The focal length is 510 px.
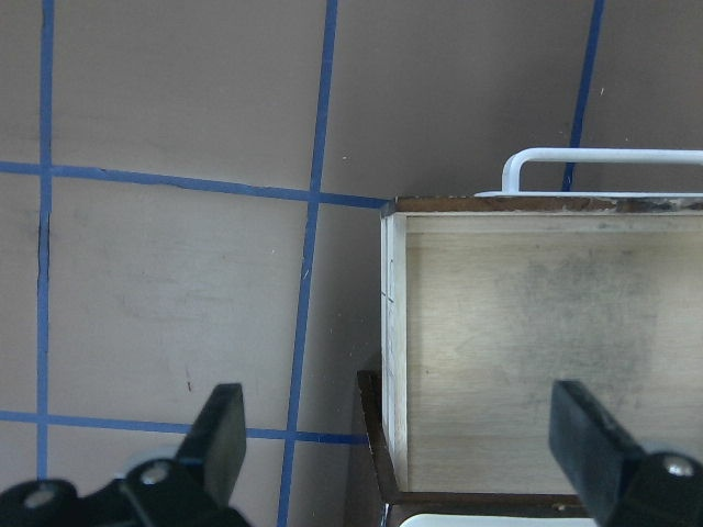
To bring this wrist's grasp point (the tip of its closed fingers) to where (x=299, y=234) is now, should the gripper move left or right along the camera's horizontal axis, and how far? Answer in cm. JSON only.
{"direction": "left", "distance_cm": 6.8}

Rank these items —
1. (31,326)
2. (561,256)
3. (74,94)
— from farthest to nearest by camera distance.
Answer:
(31,326), (74,94), (561,256)

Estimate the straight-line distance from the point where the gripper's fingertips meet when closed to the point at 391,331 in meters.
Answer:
0.180

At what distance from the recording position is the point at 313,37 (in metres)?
0.454

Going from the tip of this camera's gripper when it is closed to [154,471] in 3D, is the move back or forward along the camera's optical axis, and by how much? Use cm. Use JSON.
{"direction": "back", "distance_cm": 6.1}

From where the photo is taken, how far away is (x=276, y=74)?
1.499ft

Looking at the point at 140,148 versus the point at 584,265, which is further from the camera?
the point at 140,148

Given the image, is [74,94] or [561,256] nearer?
[561,256]

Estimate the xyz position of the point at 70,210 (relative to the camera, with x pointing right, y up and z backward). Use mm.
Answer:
(-261, 47, -462)

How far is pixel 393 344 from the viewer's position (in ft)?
1.085

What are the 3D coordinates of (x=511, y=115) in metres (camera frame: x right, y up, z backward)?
(0.141, 0.137, -0.478)

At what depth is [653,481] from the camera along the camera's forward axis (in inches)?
3.61

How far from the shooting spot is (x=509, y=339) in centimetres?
38.6

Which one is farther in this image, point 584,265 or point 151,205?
point 151,205

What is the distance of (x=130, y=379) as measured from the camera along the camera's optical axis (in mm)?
490

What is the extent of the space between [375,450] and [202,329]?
0.219 m

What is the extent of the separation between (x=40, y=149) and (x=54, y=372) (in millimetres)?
207

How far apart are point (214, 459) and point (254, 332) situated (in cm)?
38.2

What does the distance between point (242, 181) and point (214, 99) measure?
0.248 feet

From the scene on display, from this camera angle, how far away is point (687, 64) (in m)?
0.482

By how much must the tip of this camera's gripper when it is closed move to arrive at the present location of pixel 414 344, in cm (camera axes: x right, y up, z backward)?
(2.9, -2.2, -22.1)

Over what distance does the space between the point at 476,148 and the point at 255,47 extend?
8.62 inches

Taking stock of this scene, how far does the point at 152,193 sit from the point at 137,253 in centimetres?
5.7

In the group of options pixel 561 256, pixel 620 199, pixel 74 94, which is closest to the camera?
pixel 620 199

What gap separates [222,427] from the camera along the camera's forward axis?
0.404 ft

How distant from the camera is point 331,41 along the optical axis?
0.456 meters

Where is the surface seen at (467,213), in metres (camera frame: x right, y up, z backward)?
(0.066, 0.030, -0.316)
